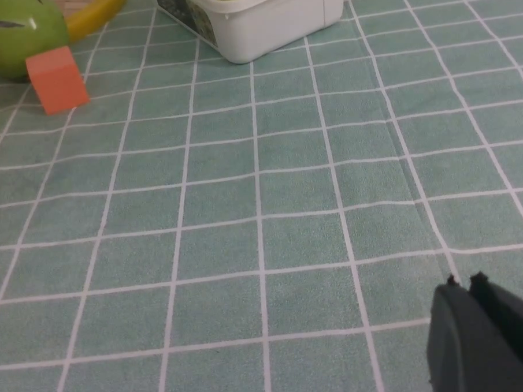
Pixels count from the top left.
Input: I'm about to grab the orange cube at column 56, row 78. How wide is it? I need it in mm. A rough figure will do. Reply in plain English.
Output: I'd put it at 36 millimetres.
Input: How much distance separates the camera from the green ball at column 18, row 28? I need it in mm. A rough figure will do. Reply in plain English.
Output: It's 425 millimetres away.
